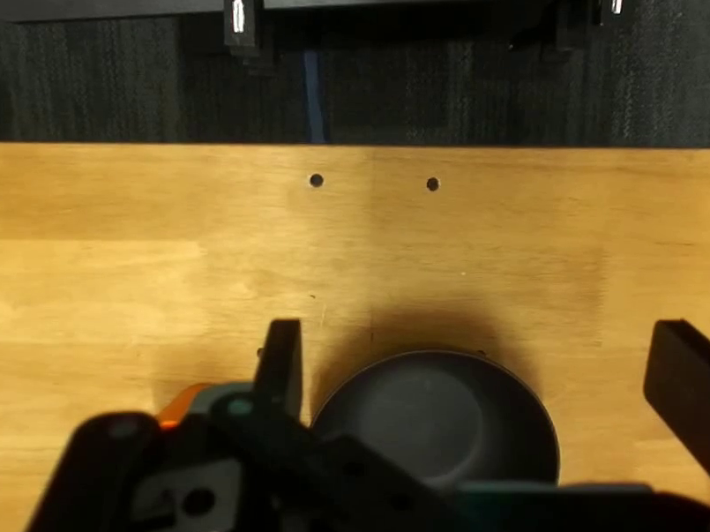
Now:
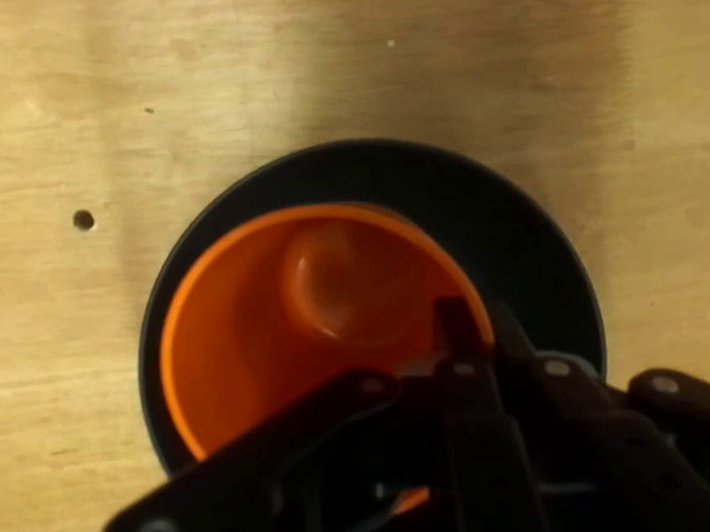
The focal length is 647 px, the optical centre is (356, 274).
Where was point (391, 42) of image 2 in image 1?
[463, 272]
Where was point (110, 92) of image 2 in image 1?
[291, 283]
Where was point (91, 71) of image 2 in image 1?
[281, 271]
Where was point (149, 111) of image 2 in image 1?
[312, 296]
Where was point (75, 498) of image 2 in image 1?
hidden
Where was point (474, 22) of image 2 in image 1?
[514, 266]
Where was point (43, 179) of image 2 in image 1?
[243, 328]
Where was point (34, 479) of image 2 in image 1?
hidden
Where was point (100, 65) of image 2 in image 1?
[286, 268]
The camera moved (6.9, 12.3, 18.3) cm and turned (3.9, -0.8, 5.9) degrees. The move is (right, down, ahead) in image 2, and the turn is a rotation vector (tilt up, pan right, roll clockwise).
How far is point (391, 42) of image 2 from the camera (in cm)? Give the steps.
Same point in image 1: (463, 272)
Lens distortion: small
With the camera's turn undone = (463, 272) rotated by (-3.9, 0.8, -5.9) degrees = (474, 305)
Shift in y = 305 − 42 = 263 px
Pixels from centre = 305 − 274 = 31 px
Depth = (focal length × move down − pixels from centre × move ahead) ÷ shift = (647 × 12.3 − 31 × 18.3) ÷ 263 = (7958.1 − 567.3) ÷ 263 = 7390.8 ÷ 263 = 28.1 cm
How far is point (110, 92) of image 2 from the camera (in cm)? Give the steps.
Same point in image 1: (291, 283)
Lens distortion: small
With the camera's turn undone = (291, 283) rotated by (-3.9, 0.8, -5.9) degrees = (303, 333)
Shift in y = 333 − 92 = 241 px
Pixels from centre = 333 − 274 = 59 px
Depth = (focal length × move down − pixels from centre × move ahead) ÷ shift = (647 × 12.3 − 59 × 18.3) ÷ 241 = (7958.1 − 1079.7) ÷ 241 = 6878.4 ÷ 241 = 28.5 cm
